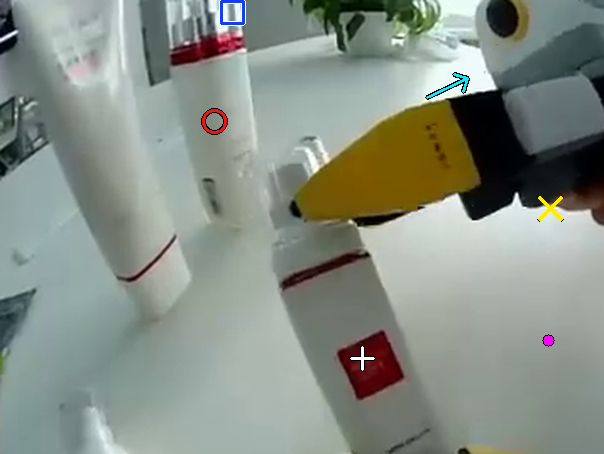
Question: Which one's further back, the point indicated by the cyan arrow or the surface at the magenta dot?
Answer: point indicated by the cyan arrow

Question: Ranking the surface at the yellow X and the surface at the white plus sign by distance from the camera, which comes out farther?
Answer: surface at the yellow X

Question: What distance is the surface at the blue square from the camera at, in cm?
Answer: 18.6

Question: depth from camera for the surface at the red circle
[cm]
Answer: 20.6

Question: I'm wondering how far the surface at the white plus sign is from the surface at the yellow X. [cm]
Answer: 22.5

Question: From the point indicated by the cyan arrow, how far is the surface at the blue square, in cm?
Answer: 58.8

